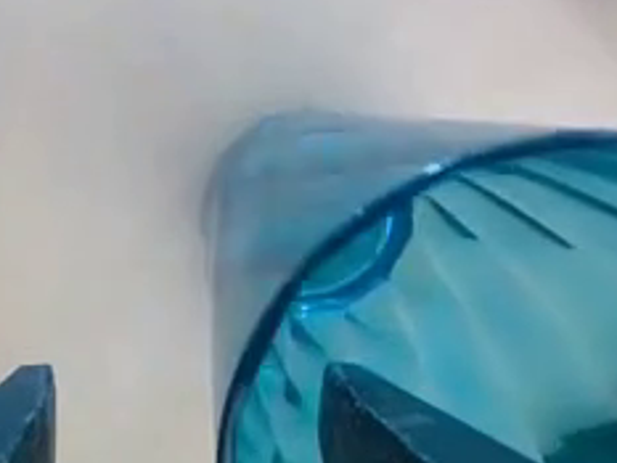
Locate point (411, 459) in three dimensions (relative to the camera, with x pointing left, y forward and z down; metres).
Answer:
(-0.009, 0.084, 0.021)

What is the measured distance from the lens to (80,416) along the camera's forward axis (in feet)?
0.92

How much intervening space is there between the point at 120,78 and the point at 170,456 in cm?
12.8

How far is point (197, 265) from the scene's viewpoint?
0.28 m

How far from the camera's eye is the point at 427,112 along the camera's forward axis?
287mm

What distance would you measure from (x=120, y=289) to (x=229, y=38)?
0.09 meters

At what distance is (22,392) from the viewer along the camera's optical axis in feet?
0.30

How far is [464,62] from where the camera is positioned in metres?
0.29

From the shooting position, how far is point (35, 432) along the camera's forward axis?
0.272ft

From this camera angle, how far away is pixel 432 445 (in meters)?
0.09

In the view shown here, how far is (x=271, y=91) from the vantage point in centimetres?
27.2

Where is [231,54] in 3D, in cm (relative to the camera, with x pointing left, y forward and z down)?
(2.4, 26.7, -5.4)

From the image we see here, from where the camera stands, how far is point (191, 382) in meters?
0.29

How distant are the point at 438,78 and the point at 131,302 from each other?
0.393ft

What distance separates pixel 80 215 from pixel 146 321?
0.04m

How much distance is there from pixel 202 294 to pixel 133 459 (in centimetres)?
6.3

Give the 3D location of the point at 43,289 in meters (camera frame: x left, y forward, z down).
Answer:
(0.085, 0.269, 0.019)

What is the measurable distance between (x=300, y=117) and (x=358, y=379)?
17.0 centimetres
